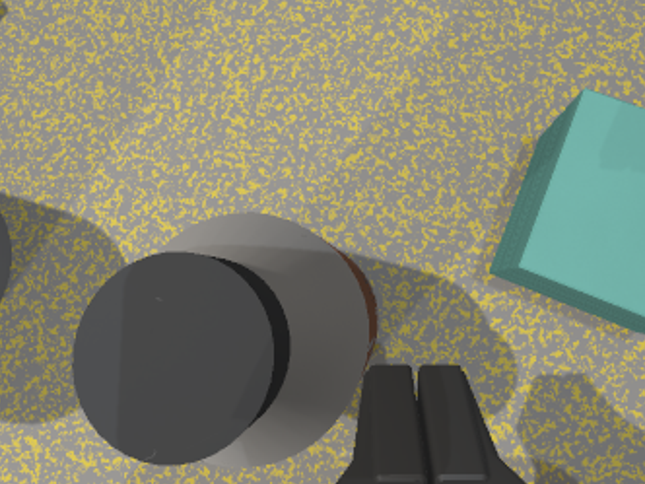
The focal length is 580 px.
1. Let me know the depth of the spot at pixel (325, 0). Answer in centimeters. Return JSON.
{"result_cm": 21.9}
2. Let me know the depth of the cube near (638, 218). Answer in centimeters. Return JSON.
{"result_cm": 14.7}
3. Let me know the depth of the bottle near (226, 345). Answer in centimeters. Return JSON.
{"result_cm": 8.5}
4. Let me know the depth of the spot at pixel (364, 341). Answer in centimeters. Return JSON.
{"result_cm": 12.0}
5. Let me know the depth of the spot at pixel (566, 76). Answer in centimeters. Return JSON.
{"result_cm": 20.5}
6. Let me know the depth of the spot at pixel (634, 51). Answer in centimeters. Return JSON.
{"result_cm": 20.2}
